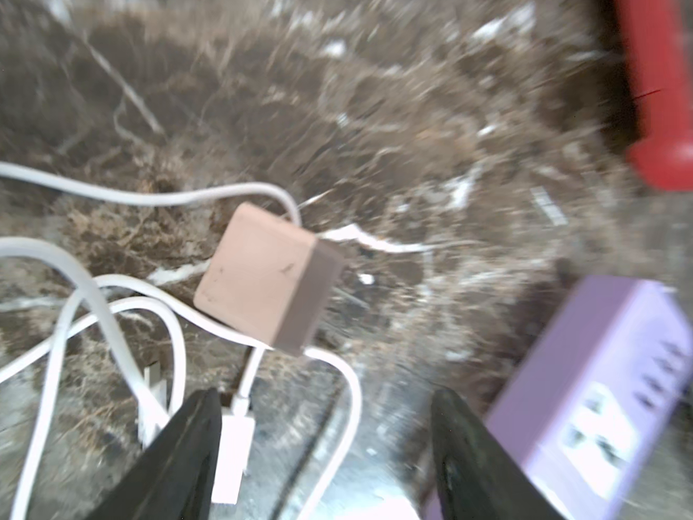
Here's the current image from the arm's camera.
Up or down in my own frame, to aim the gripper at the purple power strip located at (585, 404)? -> down
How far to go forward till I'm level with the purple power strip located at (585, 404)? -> 0.043 m
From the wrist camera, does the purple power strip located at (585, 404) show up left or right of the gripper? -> right
